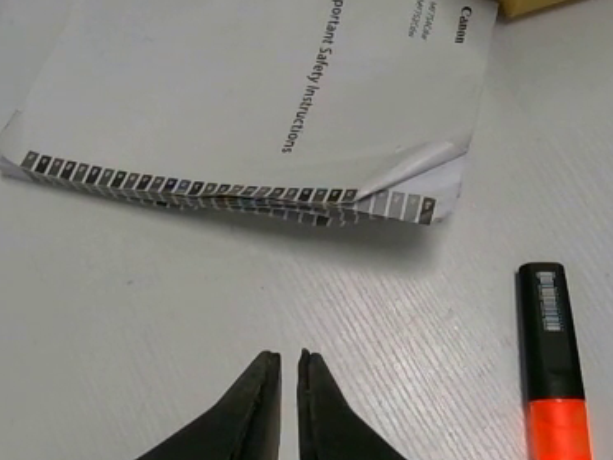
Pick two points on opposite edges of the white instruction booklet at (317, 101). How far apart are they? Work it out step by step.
Physical size ≈ 25.5 cm
Opposite edges: (51, 55), (471, 129)
Apparent size = sqrt((471 - 51)^2 + (129 - 55)^2) = 426 px
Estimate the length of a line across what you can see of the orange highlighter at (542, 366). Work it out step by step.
Physical size ≈ 2.6 cm
Opposite edges: (524, 369), (578, 363)
Apparent size = sqrt((578 - 524)^2 + (369 - 363)^2) = 54 px
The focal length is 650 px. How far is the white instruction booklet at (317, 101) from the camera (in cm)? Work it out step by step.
Distance from the camera = focal length * physical size / apparent size = 650 * 25.5 / 426 = 38.9 cm
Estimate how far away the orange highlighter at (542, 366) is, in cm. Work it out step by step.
Distance from the camera = focal length * physical size / apparent size = 650 * 2.6 / 54 = 31.3 cm
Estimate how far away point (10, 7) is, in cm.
40.6
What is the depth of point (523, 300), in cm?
33.6
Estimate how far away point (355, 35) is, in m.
0.391
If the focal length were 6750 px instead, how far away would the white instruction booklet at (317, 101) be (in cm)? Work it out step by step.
Distance from the camera = focal length * physical size / apparent size = 6750 * 25.5 / 426 = 404.0 cm
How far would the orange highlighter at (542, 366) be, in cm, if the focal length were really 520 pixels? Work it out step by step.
Distance from the camera = focal length * physical size / apparent size = 520 * 2.6 / 54 = 25.0 cm
